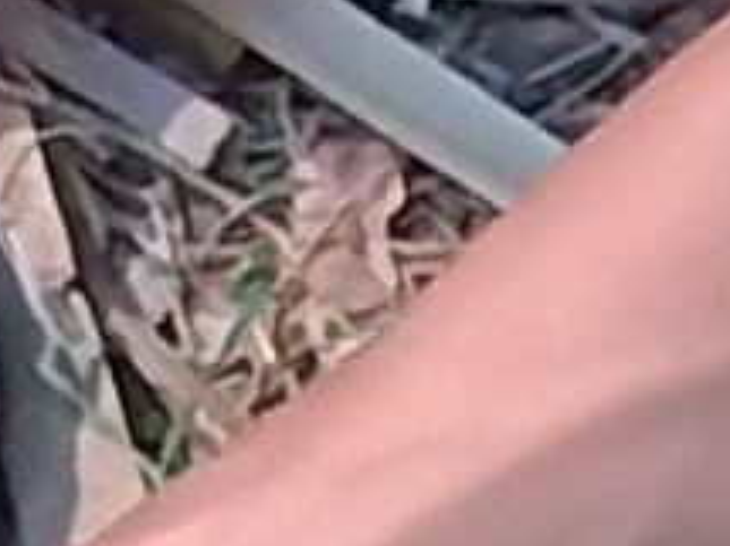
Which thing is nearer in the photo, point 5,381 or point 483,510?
point 483,510

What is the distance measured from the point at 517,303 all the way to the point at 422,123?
13.14 inches

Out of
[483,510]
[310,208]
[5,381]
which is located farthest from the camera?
[310,208]

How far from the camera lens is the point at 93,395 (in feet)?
1.873

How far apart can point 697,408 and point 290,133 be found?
0.339m

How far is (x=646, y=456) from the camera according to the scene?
33.4 centimetres

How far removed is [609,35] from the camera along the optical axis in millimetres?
669

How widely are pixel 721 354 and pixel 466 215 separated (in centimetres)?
31.7

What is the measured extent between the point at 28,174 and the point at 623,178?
29.6cm

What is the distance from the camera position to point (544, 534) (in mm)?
338

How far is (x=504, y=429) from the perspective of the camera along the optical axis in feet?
1.118

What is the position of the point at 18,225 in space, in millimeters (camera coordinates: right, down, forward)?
(-92, -13, 603)

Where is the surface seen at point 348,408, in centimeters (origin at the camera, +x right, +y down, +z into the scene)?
(-0.3, 2.1, 35.3)

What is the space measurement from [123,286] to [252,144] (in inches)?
2.62

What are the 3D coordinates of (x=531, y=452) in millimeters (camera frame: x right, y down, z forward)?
(24, 26, 337)

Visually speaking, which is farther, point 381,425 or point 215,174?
point 215,174

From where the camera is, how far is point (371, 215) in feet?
2.074

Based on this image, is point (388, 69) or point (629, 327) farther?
point (388, 69)

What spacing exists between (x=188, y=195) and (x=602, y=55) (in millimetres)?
130

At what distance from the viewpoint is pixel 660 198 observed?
13.31 inches

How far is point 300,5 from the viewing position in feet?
2.184

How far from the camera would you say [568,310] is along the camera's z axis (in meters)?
0.342

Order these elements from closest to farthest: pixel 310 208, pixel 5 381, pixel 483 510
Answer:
pixel 483 510, pixel 5 381, pixel 310 208
